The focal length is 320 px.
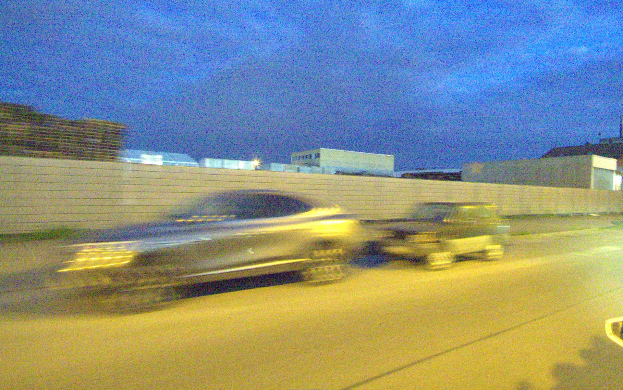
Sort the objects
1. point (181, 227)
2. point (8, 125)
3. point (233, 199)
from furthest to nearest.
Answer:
1. point (8, 125)
2. point (233, 199)
3. point (181, 227)

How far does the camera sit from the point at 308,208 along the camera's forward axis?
527 centimetres

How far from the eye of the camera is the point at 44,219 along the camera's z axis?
846 cm

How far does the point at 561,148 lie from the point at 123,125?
254 ft

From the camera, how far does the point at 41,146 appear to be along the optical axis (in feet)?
49.1

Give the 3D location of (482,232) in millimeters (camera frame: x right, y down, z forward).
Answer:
(4004, 809, 7607)

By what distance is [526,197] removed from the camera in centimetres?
2150

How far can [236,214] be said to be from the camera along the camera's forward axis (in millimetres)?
4630

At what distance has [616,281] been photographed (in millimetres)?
5759

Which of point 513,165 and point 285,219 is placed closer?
point 285,219

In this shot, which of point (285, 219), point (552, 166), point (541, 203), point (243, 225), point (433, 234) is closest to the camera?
point (243, 225)

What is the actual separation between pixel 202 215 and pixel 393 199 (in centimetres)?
1186

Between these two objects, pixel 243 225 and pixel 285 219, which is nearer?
pixel 243 225

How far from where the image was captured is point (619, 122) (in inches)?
2879

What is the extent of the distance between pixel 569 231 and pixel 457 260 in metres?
11.2

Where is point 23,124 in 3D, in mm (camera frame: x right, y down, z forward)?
(-12850, -3099, 14131)

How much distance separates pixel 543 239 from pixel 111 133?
62.7 feet

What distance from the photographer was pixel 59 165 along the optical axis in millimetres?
8537

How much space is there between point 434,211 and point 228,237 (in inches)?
235

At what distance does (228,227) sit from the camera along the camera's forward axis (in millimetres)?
4524

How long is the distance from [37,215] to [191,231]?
6.96 metres

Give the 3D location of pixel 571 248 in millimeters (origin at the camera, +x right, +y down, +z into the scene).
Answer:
(7980, 1510, 9877)

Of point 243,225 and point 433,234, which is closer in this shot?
point 243,225
